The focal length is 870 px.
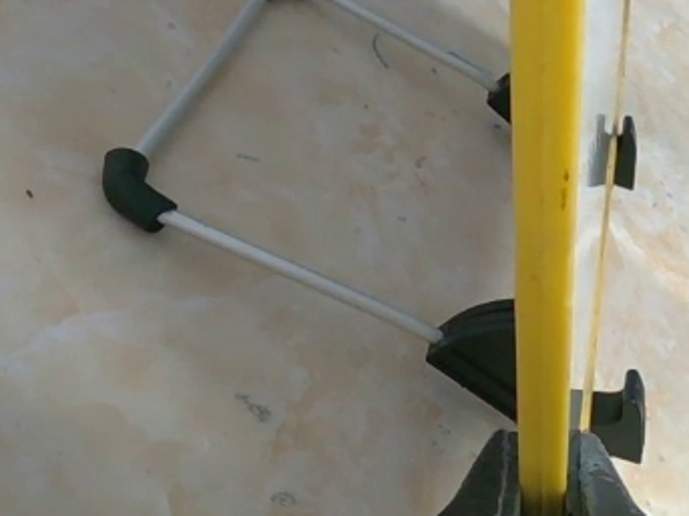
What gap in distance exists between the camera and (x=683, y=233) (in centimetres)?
40.9

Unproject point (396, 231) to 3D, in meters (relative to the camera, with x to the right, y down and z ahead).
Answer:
(0.019, -0.009, 0.305)

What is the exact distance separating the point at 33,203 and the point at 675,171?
0.326 m

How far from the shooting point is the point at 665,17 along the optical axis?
1.930 ft

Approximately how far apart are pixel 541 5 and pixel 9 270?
0.185 metres

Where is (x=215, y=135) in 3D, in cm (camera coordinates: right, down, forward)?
(-3.8, -3.8, 29.3)

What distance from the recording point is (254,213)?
27.8cm

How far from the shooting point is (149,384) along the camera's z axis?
22.5cm

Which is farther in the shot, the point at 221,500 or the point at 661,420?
the point at 661,420

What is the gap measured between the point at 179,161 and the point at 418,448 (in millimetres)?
111

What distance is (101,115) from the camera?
0.903ft

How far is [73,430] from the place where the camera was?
209 millimetres

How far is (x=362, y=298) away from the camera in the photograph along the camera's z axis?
0.274 m

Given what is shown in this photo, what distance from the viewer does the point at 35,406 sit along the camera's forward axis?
20.9cm

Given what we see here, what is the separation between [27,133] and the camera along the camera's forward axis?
0.258m

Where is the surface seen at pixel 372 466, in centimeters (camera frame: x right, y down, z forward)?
(0.8, 5.7, 23.7)

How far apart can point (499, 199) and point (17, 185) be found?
17.5 centimetres

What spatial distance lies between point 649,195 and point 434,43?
0.127 meters

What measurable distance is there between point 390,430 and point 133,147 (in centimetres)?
11.0
